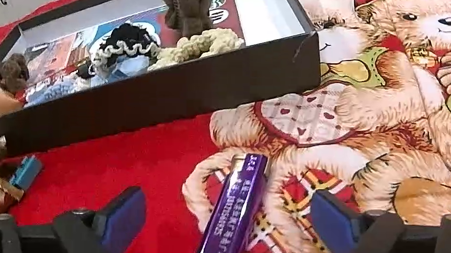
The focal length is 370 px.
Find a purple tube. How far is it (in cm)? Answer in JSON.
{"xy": [229, 215], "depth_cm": 16.2}
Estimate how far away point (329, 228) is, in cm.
11.3
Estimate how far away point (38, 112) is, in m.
0.224
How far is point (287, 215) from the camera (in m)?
0.165
